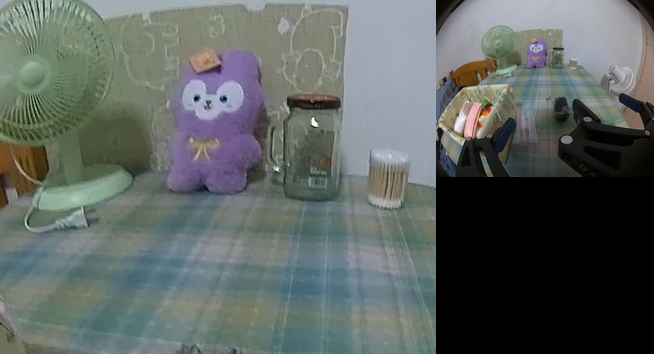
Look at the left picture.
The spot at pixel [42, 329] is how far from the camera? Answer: Approx. 31.8cm.
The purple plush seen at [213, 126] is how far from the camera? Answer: Approx. 57.6cm.
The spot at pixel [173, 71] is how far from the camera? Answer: Approx. 67.2cm.
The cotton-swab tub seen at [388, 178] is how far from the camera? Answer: Approx. 50.9cm.
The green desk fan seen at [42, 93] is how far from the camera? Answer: Approx. 50.8cm.
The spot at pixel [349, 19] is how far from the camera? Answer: Approx. 57.3cm.
